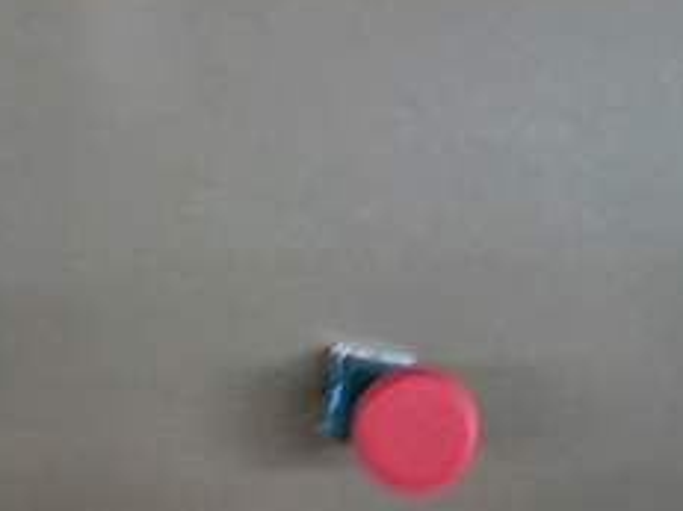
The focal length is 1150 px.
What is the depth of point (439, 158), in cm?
42.0
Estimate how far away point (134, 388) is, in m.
0.416
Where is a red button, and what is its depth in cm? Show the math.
Pixel: (418, 417)
Opposite edges: (353, 429), (477, 429)
Span in the image = 477 - 353 = 124 px
Real span: about 3.7 cm
Distance from the camera = focal length * real span / span in the image = 1150 * 3.7 / 124 = 34.3 cm
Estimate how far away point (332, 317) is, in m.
0.421
